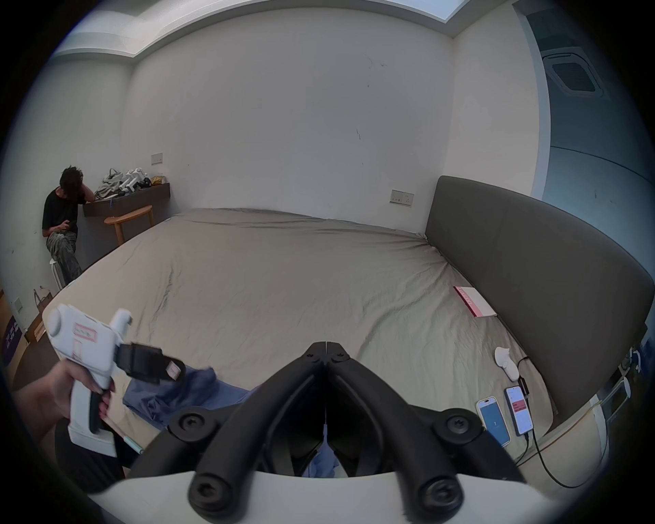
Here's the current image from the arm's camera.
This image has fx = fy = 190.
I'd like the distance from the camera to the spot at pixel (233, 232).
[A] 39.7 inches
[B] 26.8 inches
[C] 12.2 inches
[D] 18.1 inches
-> [A]
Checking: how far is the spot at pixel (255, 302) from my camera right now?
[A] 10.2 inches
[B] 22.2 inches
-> [B]
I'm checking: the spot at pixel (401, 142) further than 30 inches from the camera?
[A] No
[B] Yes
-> [B]
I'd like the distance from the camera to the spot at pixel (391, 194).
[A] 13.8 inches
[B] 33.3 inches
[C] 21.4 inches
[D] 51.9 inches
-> [D]
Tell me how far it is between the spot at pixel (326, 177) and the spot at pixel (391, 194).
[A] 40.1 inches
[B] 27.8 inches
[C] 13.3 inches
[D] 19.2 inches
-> [D]
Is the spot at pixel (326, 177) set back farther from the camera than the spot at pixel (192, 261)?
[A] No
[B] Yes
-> [B]
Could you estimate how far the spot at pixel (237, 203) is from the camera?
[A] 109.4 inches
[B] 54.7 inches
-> [B]
